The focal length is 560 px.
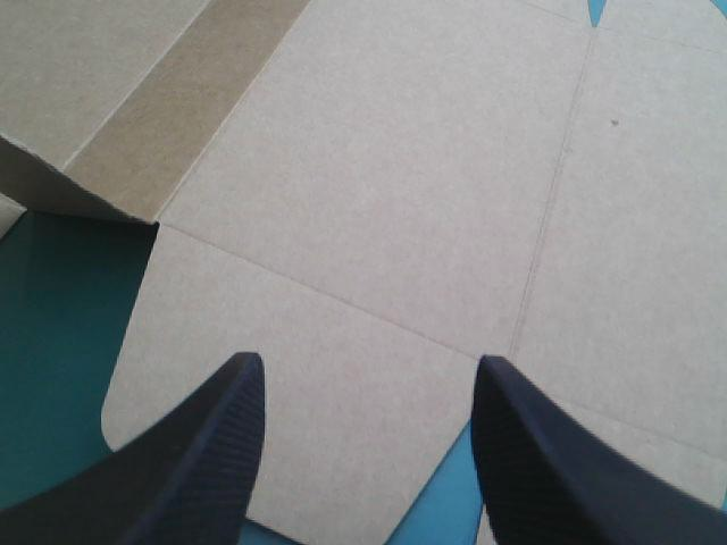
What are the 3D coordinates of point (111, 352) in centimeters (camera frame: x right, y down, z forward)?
(-12.0, 5.1, 27.1)

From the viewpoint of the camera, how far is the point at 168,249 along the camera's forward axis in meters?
0.28

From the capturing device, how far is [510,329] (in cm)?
27.3

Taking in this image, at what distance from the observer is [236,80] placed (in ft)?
1.15

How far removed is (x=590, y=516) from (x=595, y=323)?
228 millimetres

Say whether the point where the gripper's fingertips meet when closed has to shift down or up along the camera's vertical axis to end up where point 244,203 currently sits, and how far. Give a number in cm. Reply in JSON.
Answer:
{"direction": "up", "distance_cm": 5.4}

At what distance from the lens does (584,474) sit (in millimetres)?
77

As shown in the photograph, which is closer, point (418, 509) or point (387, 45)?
point (418, 509)

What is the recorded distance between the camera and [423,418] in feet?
0.81

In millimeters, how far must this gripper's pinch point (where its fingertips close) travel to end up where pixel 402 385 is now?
136

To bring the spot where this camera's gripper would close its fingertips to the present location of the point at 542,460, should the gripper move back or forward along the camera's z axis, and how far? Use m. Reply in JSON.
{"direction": "back", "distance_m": 0.040}

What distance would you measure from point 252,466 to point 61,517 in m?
0.05

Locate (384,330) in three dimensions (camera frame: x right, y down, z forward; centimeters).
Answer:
(1.1, 4.0, 26.7)

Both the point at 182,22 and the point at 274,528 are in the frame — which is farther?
the point at 182,22

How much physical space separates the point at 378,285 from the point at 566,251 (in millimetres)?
103

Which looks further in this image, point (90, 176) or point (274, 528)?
point (90, 176)

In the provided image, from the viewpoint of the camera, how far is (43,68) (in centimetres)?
38.3

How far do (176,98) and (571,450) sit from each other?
0.33 metres

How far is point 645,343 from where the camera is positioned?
271mm

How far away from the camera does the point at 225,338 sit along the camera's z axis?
0.26 meters

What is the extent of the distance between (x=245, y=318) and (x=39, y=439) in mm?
103

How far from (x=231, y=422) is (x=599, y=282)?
0.24 m

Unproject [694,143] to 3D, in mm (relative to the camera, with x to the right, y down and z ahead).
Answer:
(200, -62, 342)

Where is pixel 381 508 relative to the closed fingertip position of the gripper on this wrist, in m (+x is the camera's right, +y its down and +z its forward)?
(0.006, 0.074, 0.105)

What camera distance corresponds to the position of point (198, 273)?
0.893ft
